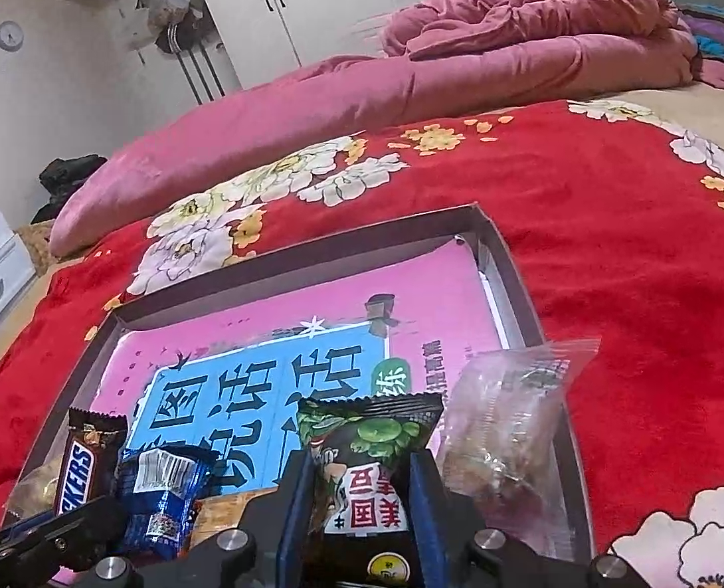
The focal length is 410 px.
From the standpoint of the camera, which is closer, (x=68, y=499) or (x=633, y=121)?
(x=68, y=499)

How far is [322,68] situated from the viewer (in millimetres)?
807

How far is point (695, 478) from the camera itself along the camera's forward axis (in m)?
0.099

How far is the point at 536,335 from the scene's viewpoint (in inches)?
5.95

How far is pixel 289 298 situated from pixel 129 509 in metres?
0.168

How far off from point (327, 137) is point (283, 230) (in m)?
0.278

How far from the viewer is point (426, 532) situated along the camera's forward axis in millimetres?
76

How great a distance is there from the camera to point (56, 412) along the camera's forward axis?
22.1 cm

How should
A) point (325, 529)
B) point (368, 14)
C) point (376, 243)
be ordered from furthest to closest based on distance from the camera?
point (368, 14)
point (376, 243)
point (325, 529)

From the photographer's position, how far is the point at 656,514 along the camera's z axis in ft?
0.312

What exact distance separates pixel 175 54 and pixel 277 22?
3.654ft

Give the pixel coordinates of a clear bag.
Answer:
[507, 429]

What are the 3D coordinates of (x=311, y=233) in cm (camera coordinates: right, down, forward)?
(-4.0, -5.0, 32.8)

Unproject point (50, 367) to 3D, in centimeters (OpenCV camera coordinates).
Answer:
(-31.7, 6.1, 32.1)

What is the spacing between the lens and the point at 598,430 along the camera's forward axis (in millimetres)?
134

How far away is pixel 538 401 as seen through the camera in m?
0.108

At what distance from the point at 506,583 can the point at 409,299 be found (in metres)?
0.182

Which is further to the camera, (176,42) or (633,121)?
(176,42)
